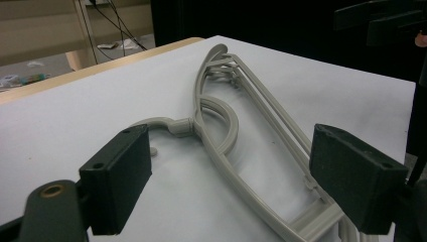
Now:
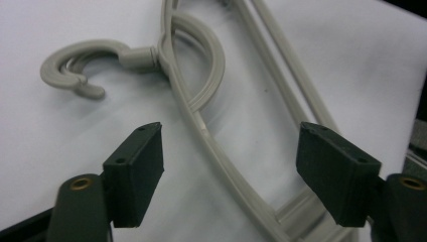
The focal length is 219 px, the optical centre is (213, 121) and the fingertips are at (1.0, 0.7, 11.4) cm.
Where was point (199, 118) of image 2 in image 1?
[225, 158]
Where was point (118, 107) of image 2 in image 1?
[166, 160]
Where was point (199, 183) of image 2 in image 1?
[227, 208]
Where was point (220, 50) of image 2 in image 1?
[234, 115]
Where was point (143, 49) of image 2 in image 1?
[183, 120]
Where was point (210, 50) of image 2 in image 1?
[228, 116]
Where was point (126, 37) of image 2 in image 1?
[170, 115]
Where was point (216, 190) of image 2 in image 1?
[241, 212]
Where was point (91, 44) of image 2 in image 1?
[148, 120]
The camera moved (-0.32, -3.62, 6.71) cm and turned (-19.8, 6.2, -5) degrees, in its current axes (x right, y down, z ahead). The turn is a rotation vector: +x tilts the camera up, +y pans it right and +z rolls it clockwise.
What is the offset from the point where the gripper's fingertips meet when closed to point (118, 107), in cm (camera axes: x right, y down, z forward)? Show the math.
Same point in image 1: (166, 160)
Lens distortion: small
With the camera's turn undone = (166, 160) rotated by (19.8, -6.2, 5) degrees = (140, 78)
Shift in y = 78 - 107 = -29 px
Pixels from centre = 78 - 121 = -43 px
Depth = (focal length * move down - pixels from centre * move ahead) / shift = (219 * (-3.62) - (-43) * 6.71) / (-29) = (-792.78 - (-288.53)) / (-29) = -504.25 / (-29) = 17.4 cm
Right of the camera = (x - centre x) * depth / focal length = (118 - 213) * 17.4 / 219 = -7.5 cm
Down from the camera = (y - centre y) * depth / focal length = (107 - 121) * 17.4 / 219 = -1.1 cm
From the fingertips = (right, down, depth) - fingertips = (-7.5, -1.1, 17.4) - (1.0, 0.7, 11.4) = (-8.5, -1.8, 6.0) cm
Is that point where the fingertips would close? no
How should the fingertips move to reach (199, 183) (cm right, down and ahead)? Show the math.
Same point in image 1: (227, 208)
Lens distortion: small
With the camera's turn undone = (227, 208) rotated by (19.8, -6.2, 5) degrees = (199, 128)
Shift in y = 128 - 183 = -55 px
Pixels from centre = 128 - 121 = 7 px
Depth = (focal length * move down - pixels from centre * move ahead) / shift = (219 * (-3.62) - 7 * 6.71) / (-55) = (-792.78 - 46.97) / (-55) = -839.75 / (-55) = 15.3 cm
Right of the camera = (x - centre x) * depth / focal length = (199 - 213) * 15.3 / 219 = -1.0 cm
Down from the camera = (y - centre y) * depth / focal length = (183 - 121) * 15.3 / 219 = 4.3 cm
From the fingertips = (right, down, depth) - fingertips = (-1.0, 4.3, 15.3) - (1.0, 0.7, 11.4) = (-2.0, 3.6, 3.9) cm
Is that point where the fingertips would close? no
